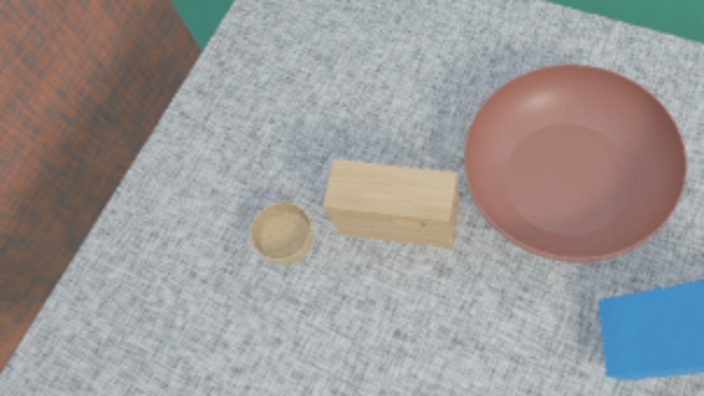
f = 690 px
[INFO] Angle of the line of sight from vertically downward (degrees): 25
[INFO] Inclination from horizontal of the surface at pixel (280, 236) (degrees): 0
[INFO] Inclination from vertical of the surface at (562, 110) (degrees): 60
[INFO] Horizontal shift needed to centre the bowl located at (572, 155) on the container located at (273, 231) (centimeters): 24
